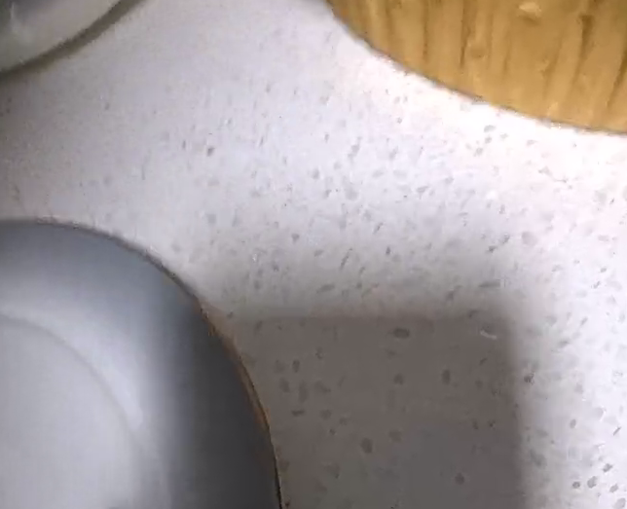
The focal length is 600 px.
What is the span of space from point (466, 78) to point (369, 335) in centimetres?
10.4

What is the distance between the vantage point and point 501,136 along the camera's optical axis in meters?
0.198

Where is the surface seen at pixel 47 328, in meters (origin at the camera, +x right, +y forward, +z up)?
(-0.076, 0.160, -0.019)

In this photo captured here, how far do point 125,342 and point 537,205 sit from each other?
0.429 ft

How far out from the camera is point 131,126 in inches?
8.58

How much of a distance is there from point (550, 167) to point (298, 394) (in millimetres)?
114

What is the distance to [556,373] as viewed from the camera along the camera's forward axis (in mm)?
149

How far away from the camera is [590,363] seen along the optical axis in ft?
0.492

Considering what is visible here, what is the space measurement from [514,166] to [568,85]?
0.036 m

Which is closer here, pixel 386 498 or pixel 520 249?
pixel 386 498

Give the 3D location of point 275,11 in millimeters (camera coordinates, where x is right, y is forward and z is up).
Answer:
(-13, 253, 110)

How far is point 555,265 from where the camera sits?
0.551 feet

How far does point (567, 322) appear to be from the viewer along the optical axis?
15.7 cm

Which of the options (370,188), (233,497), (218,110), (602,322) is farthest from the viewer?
(218,110)

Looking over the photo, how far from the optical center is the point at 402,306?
0.164 meters

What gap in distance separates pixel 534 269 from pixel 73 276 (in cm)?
13.3

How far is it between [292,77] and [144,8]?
0.332 feet

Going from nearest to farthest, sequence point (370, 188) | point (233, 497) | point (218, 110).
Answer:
1. point (233, 497)
2. point (370, 188)
3. point (218, 110)

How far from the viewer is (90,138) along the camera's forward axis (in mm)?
217

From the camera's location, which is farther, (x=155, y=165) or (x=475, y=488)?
(x=155, y=165)

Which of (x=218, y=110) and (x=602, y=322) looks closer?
(x=602, y=322)

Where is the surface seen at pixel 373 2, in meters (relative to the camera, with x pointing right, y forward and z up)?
(0.024, 0.203, 0.092)

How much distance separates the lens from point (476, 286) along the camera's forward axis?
6.53 inches
